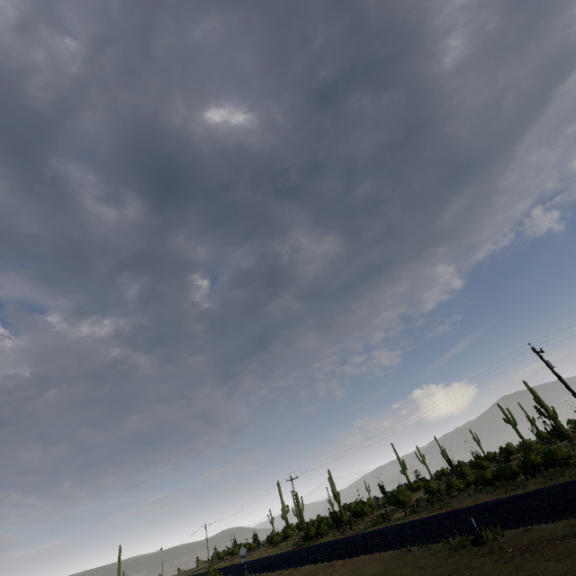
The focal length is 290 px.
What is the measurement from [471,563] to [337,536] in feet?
97.4

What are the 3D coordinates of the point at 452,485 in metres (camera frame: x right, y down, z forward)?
(18.84, 22.66, 33.03)

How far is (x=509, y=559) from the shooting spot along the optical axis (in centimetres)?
1059

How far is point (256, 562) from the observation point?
130 ft

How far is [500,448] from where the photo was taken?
54.7 metres

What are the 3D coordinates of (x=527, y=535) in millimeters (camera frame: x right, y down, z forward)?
(9922, 10257, 11914)

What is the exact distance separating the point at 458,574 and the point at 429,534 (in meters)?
8.51

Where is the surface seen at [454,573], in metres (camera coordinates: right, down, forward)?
(6.56, 11.22, 11.31)

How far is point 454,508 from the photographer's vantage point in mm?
23312

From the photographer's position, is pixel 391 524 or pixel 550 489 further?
pixel 391 524

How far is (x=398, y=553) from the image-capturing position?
16.9 meters

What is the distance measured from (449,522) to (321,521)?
1312 inches

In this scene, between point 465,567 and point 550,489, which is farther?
point 550,489

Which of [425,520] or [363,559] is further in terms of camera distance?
[425,520]

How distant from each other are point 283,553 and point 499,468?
3062cm

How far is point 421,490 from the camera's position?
52.8 meters

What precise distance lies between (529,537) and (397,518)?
22.5 m

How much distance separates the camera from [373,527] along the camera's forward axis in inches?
1193

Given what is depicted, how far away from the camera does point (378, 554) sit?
18.2 metres

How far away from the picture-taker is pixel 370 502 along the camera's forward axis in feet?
169

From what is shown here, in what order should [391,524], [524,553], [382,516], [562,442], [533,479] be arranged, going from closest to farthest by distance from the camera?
[524,553], [533,479], [391,524], [382,516], [562,442]

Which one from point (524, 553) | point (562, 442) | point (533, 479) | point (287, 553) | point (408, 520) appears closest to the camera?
point (524, 553)

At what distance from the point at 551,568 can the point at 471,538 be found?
677 centimetres
